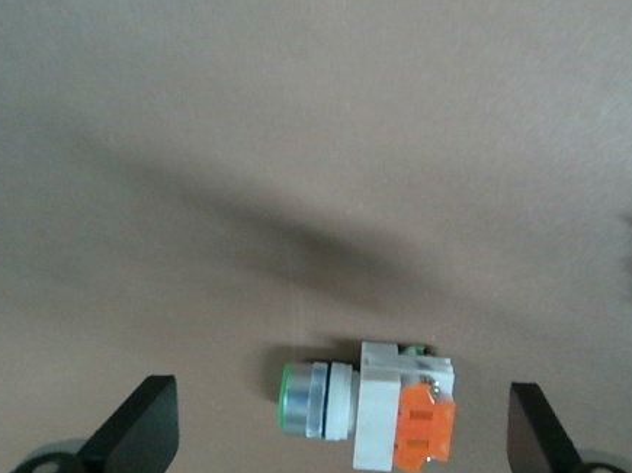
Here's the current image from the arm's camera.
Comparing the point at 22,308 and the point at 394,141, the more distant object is the point at 22,308.
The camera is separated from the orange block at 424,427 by 19.8cm.
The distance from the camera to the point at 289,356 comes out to 22.8cm.
